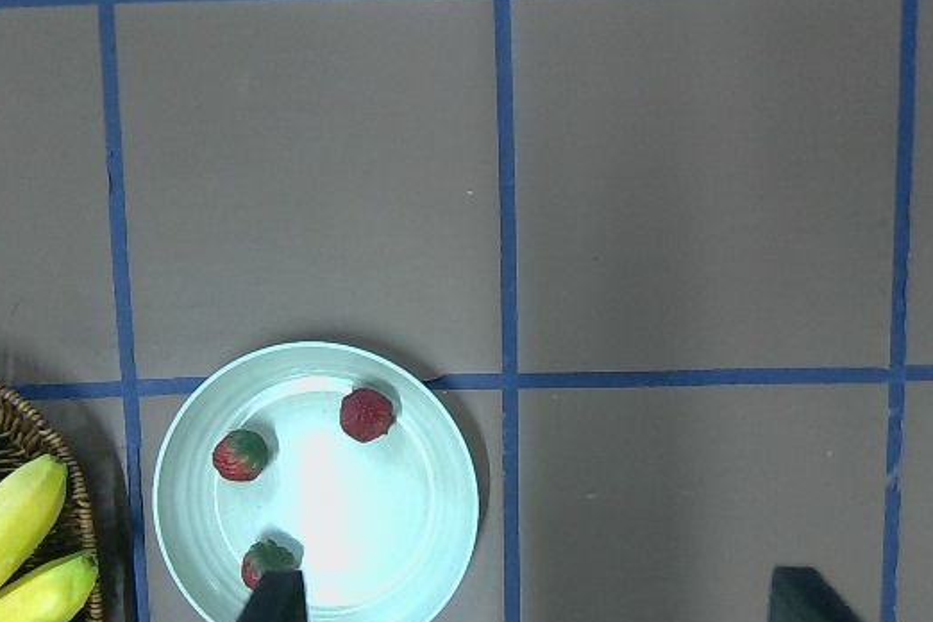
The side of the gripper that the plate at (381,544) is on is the left.
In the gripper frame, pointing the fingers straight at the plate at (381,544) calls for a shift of 8.0 cm to the left and 13.3 cm down.
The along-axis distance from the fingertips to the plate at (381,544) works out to 34.5 cm.
